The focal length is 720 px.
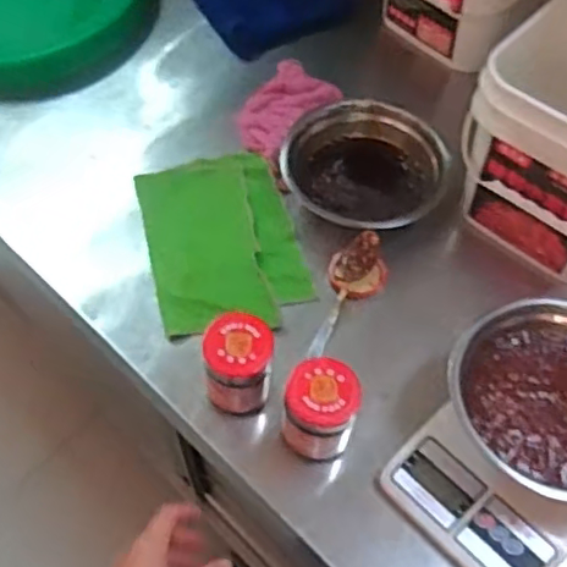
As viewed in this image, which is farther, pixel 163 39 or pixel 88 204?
pixel 163 39

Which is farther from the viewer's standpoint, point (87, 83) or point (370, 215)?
point (87, 83)

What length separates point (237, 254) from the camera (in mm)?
794

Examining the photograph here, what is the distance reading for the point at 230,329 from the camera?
0.648 meters

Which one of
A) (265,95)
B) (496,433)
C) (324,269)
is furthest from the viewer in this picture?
(265,95)

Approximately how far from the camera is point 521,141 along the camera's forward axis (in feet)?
2.266

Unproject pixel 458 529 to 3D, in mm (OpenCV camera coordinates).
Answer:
(150, 212, 622)

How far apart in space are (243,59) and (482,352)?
529mm

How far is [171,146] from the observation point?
36.08 inches

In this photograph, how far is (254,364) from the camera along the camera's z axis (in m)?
0.631

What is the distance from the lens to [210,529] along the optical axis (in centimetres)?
116.0

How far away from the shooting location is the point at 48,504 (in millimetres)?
1444

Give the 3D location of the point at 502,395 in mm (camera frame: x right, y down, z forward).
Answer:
(191, 98, 639)

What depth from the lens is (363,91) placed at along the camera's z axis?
3.334 ft

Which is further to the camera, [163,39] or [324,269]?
[163,39]

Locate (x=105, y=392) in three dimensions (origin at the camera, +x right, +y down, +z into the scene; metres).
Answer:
(-0.373, 0.229, 1.479)

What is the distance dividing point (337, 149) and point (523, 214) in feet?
0.739

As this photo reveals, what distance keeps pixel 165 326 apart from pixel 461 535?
1.130 ft

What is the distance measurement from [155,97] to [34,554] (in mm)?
973

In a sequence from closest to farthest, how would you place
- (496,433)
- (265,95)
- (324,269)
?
(496,433), (324,269), (265,95)

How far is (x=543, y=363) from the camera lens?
65.8 cm

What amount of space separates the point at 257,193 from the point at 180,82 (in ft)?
0.759

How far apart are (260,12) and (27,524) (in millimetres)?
1084
